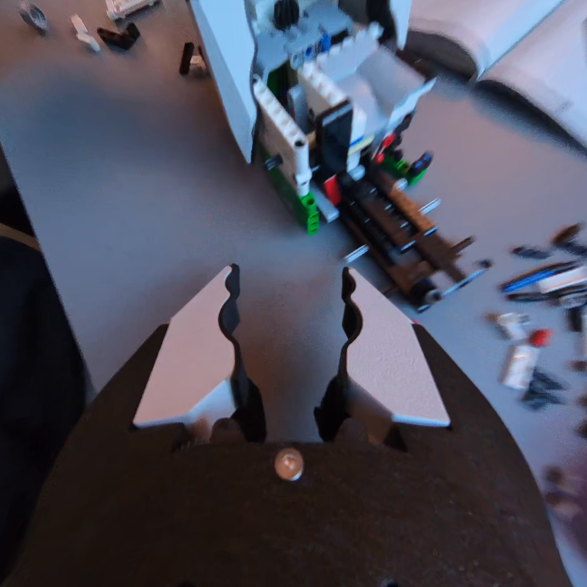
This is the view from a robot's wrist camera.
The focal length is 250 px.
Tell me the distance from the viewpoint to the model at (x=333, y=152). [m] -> 0.122 meters
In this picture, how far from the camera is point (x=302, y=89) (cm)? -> 13.1 centimeters
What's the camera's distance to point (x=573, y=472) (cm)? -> 12.6 centimeters
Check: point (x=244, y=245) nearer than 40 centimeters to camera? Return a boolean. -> true
